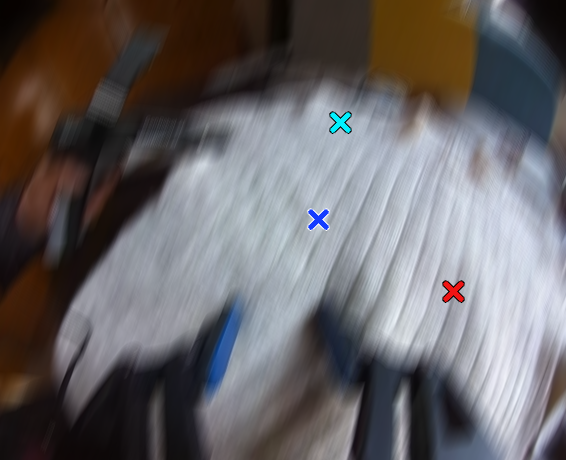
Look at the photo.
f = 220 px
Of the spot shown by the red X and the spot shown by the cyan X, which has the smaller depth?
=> the spot shown by the red X
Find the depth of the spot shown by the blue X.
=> roughly 143mm
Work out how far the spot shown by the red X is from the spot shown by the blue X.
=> roughly 105mm
